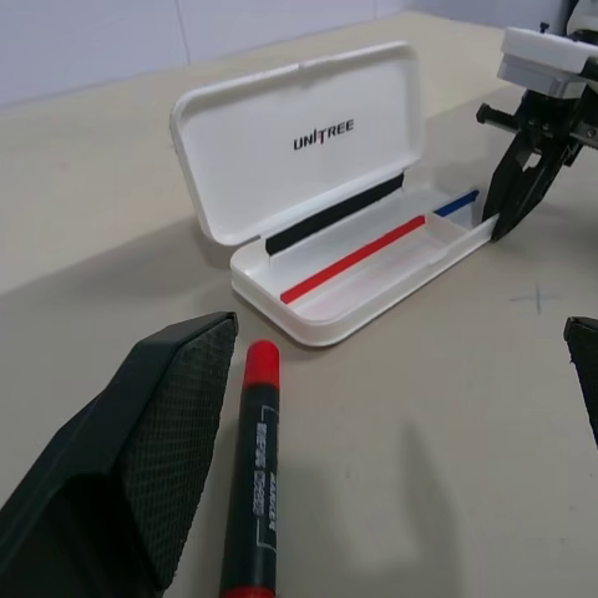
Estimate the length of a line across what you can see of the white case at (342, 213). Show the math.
Real size ≈ 13.3 cm
Opposite edges: (275, 70), (387, 309)
Apparent size = √((387 − 275)² + (309 − 70)²) = 264 px
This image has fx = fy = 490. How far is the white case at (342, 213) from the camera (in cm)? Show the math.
Depth = focal length × real size ÷ apparent size = 490 × 13.3 ÷ 264 = 24.7 cm
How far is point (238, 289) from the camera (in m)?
0.271
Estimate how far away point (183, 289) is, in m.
0.286
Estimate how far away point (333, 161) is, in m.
0.294
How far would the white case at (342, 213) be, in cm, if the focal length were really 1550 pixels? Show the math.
Depth = focal length × real size ÷ apparent size = 1550 × 13.3 ÷ 264 = 78.1 cm
